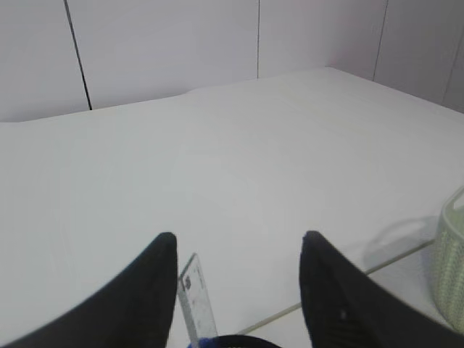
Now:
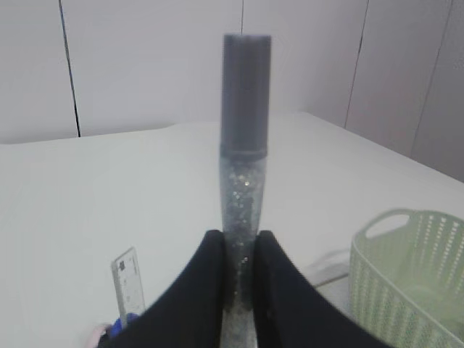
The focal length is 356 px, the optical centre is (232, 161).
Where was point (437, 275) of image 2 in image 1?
out of view
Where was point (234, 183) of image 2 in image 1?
moved
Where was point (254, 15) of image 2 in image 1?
out of view
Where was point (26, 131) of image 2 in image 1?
[33, 106]
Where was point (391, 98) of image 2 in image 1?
[422, 46]
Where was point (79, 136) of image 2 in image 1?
[90, 109]
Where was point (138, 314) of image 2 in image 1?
[210, 338]
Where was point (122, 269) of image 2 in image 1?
[188, 287]
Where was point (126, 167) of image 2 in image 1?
[146, 139]
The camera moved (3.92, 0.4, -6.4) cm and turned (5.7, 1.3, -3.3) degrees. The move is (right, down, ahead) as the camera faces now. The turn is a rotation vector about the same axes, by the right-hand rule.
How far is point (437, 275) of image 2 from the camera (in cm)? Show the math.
Same point in image 1: out of view, so can't triangulate
Depth by eye: about 40.2 cm
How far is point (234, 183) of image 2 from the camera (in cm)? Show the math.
Same point in image 1: it moved, so can't triangulate
Depth by eye: about 10.3 cm
